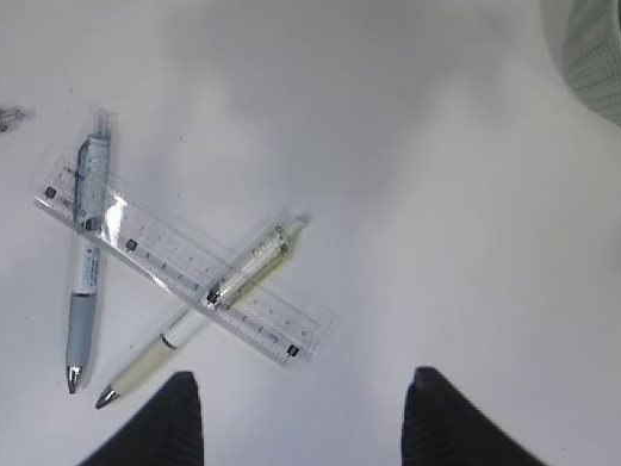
What's the hand-relative offset to the green basket located at x=604, y=76? Use mm. Digits only. Count left and up and forward as positive.
[-119, 45, 131]

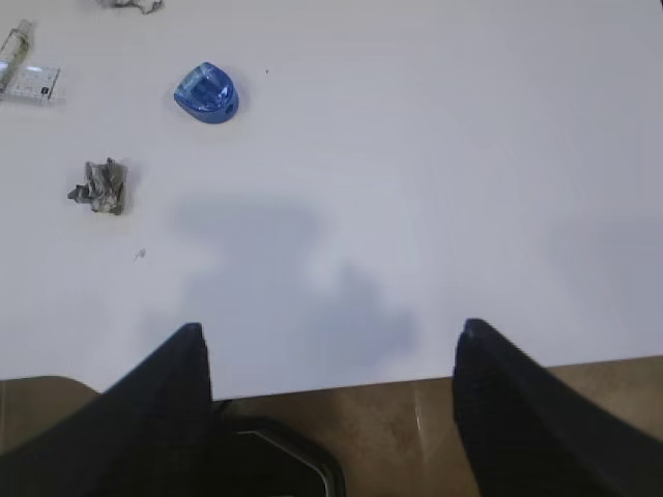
What's the hand-relative offset to the blue pencil sharpener located at x=205, y=93? Use mm. Digits only. Count left and up and forward as positive.
[80, 13, 261]

